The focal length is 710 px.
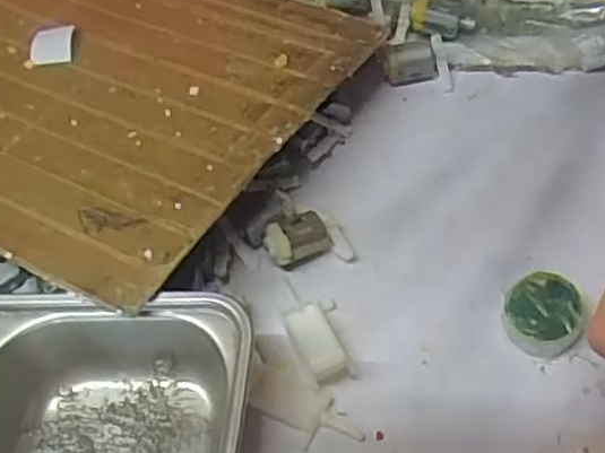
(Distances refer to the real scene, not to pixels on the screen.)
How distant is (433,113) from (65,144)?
0.183 meters

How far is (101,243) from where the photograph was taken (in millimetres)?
296

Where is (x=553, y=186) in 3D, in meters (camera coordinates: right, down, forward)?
(0.124, -0.020, 0.340)

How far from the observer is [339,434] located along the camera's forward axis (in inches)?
11.28

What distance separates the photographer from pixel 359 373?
299 millimetres

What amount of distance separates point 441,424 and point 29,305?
0.172m

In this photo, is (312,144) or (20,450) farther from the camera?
(312,144)

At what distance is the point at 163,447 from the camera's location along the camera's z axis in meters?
0.285

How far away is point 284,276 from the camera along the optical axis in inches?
12.86

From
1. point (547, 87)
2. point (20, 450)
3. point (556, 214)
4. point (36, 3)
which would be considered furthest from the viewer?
point (36, 3)

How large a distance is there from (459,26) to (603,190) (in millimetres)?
124

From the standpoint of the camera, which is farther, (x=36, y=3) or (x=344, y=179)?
(x=36, y=3)

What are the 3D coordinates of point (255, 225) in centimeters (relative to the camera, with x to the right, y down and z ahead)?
(-2.2, 0.0, 33.3)

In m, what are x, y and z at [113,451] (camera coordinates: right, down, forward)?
(-0.075, 0.090, 0.288)

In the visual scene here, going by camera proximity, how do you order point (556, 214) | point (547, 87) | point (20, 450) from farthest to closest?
1. point (547, 87)
2. point (556, 214)
3. point (20, 450)

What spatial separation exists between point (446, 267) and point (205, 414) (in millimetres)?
126

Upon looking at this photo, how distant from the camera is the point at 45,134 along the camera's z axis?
13.54 inches

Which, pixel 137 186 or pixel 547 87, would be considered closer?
pixel 137 186

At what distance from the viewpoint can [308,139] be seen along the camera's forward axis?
0.359 m

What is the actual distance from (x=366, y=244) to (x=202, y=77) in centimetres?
11.5

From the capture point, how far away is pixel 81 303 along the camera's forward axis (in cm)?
28.6

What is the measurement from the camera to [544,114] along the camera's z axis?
36.4cm

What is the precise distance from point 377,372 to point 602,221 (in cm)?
13.1
